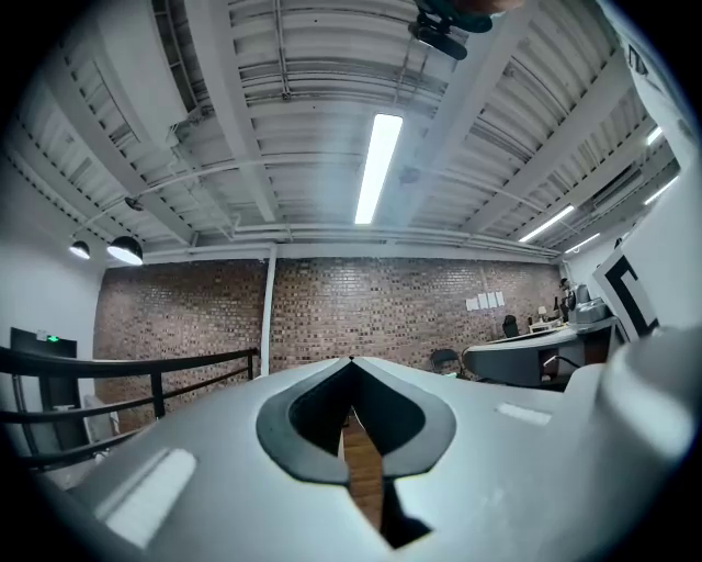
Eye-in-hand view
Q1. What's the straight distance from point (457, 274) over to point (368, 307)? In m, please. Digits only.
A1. 1.90

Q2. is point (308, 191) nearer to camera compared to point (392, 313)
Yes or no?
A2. yes

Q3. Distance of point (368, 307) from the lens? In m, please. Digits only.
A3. 2.46

